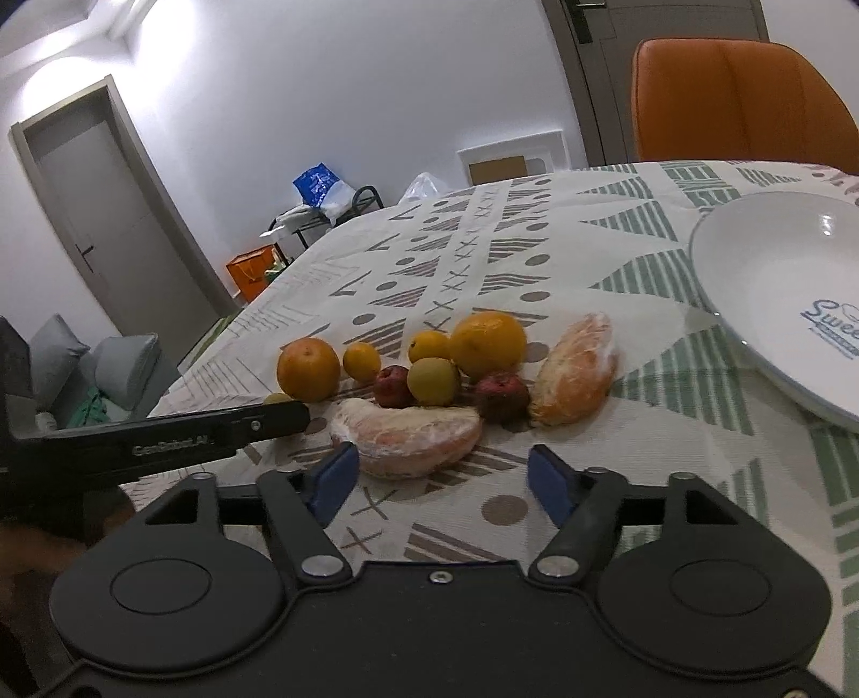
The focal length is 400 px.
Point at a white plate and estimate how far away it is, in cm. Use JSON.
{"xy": [773, 257], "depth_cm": 18.1}
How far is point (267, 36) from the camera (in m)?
1.335
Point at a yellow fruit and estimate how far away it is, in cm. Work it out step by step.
Location: (487, 342)
Endpoints: (450, 352), (525, 335)
Size in pixels = √((525 − 450)² + (352 − 335)²) = 77 px
Real size ≈ 3.9 cm
Depth = focal length × real size ÷ size in pixels = 400 × 3.9 ÷ 77 = 20.3 cm
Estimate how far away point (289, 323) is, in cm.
35.0
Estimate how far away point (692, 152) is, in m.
0.475
